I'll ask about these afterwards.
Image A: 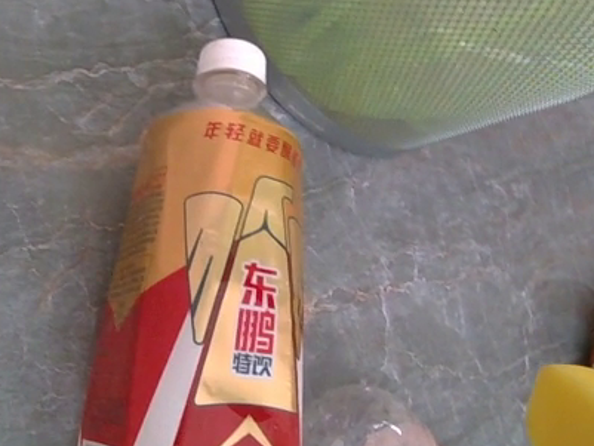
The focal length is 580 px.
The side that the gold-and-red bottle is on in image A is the left.
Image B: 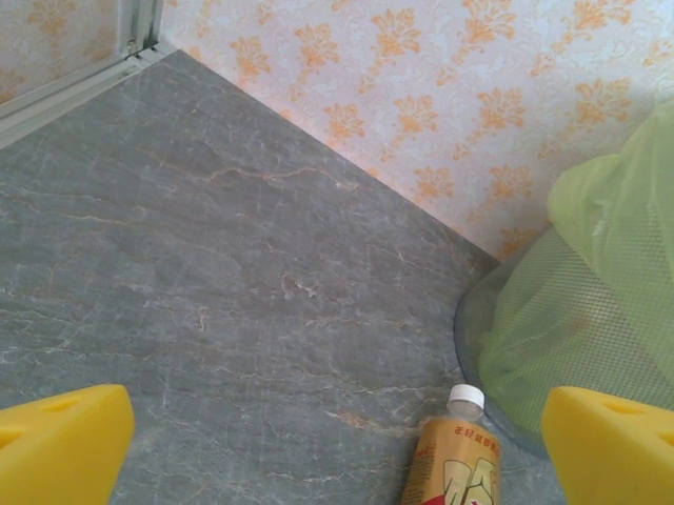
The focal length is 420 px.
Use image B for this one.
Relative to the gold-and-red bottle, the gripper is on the left.
